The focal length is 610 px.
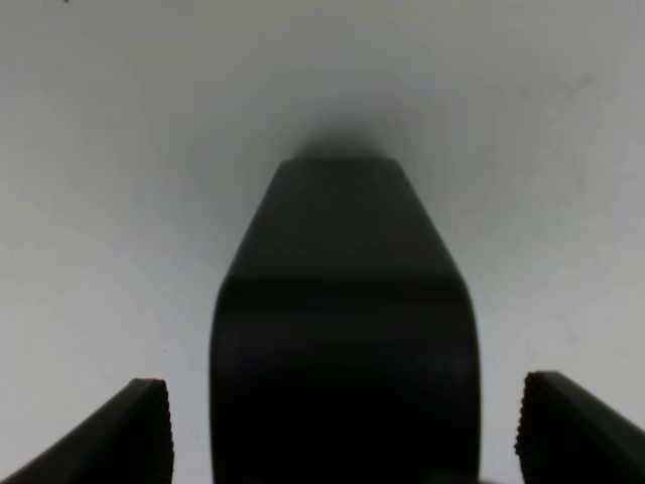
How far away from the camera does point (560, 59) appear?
0.148m

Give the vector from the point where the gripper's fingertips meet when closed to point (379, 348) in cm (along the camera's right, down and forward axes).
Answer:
(0.3, -1.7, -4.5)

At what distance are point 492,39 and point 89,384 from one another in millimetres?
139

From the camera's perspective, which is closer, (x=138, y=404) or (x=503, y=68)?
(x=138, y=404)

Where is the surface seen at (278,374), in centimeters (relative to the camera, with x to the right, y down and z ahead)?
(-0.6, 1.7, 7.9)

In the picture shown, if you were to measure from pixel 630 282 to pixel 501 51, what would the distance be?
0.072 metres

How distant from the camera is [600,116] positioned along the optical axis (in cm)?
15.3

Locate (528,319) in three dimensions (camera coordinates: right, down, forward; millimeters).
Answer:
(56, 20, 170)

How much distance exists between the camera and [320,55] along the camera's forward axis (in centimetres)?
14.6

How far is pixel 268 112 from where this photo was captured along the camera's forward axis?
0.492 feet

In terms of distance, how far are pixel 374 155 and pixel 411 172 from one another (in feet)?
0.035

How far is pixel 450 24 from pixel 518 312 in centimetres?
7.8

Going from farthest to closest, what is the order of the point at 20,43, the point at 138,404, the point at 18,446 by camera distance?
the point at 18,446 > the point at 20,43 > the point at 138,404

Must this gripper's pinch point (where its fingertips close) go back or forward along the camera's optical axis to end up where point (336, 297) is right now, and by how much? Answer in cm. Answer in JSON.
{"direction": "back", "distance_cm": 4.4}

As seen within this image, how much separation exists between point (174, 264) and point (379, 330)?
0.095 meters

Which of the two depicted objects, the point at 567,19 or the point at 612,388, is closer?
the point at 567,19

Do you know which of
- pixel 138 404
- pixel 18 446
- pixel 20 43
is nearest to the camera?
pixel 138 404

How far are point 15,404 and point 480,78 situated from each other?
0.152 metres

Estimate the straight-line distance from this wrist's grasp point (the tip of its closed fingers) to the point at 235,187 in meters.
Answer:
0.061

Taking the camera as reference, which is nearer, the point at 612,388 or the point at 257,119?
the point at 257,119

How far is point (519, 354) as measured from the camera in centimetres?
17.3

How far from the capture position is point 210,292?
0.164 metres

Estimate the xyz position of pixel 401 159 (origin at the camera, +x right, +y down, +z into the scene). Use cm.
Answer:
(1.9, -2.2, 15.5)

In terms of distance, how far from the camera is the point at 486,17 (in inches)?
5.68

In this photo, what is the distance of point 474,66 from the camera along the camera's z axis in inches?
5.81

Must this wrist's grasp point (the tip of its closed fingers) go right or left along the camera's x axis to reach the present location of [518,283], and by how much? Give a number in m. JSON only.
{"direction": "right", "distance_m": 0.048}

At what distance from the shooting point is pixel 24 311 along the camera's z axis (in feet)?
0.537
